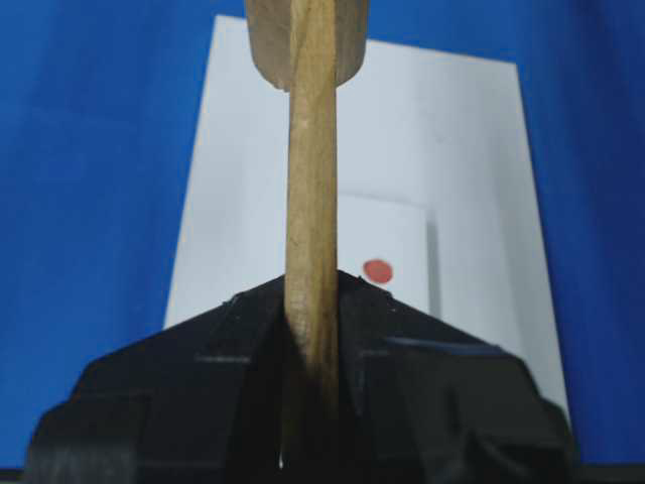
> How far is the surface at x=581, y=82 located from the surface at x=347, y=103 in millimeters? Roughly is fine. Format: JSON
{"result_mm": 185}
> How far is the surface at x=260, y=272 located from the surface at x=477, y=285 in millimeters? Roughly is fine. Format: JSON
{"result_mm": 128}
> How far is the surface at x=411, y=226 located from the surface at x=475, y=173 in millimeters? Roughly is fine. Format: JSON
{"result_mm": 74}
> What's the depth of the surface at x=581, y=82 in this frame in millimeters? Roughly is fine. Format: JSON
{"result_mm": 488}
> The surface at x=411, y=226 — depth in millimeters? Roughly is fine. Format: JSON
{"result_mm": 384}
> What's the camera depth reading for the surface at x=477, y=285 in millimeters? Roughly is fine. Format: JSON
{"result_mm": 386}
